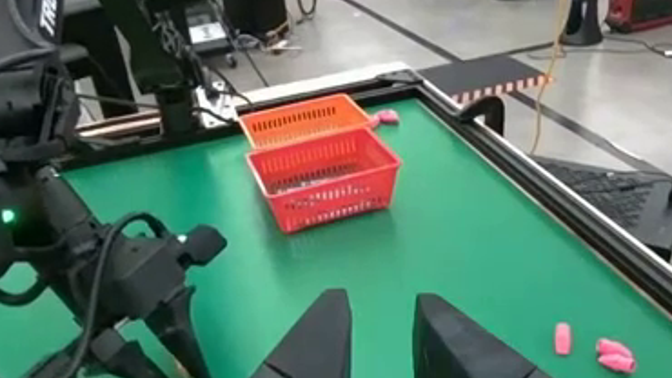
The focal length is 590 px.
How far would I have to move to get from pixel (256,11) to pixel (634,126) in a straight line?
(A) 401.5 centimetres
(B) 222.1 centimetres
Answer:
(B)
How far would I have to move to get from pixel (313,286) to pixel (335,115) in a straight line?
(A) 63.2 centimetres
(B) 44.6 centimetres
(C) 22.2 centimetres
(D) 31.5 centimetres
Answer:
(D)
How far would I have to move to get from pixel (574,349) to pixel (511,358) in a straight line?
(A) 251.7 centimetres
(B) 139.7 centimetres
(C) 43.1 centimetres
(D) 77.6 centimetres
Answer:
(C)
